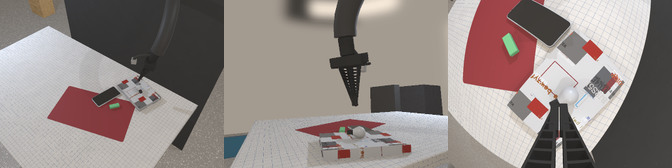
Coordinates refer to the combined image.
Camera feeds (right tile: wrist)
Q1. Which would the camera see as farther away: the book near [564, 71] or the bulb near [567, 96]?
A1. book

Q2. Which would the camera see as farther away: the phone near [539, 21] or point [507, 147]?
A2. point [507, 147]

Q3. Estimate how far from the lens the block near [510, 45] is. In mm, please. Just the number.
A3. 205

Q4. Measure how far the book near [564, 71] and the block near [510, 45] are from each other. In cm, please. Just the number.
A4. 13

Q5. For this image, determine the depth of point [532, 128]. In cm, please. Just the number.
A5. 21

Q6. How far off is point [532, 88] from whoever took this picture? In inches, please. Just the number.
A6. 8

